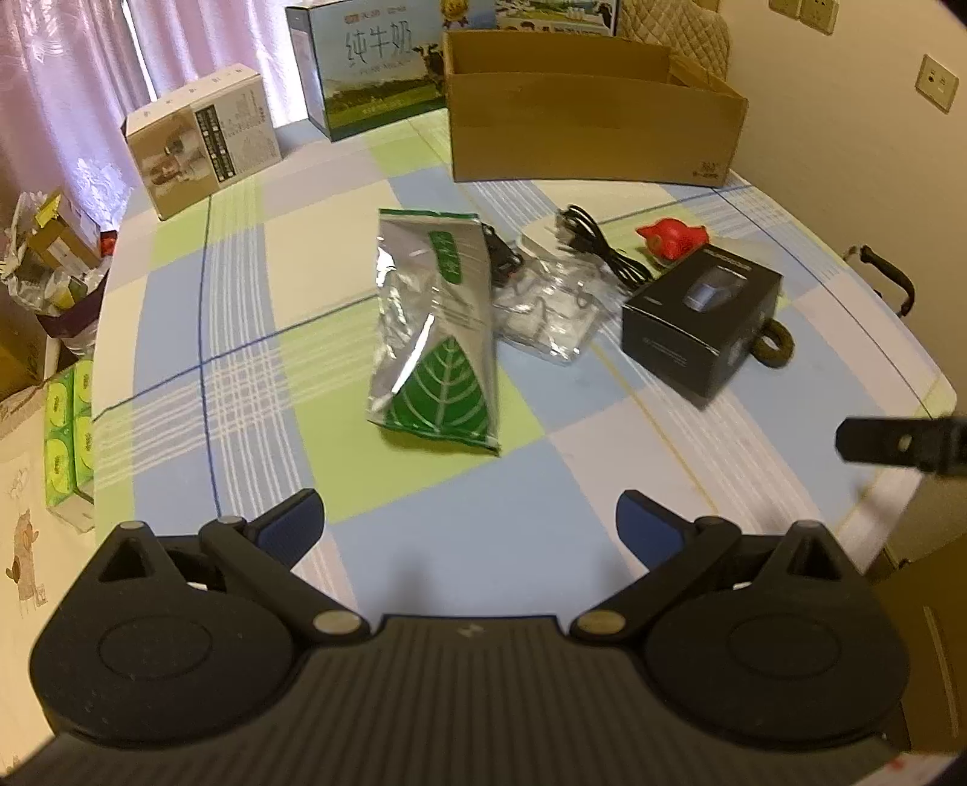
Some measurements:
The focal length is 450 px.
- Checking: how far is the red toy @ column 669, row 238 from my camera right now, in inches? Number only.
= 13.5
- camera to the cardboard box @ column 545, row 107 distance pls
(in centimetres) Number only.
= 37.6
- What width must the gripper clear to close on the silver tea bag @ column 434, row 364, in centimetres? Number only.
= 7.9
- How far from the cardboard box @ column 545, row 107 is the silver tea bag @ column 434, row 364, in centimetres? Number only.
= 29.4
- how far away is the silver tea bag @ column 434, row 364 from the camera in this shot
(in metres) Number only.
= 0.270
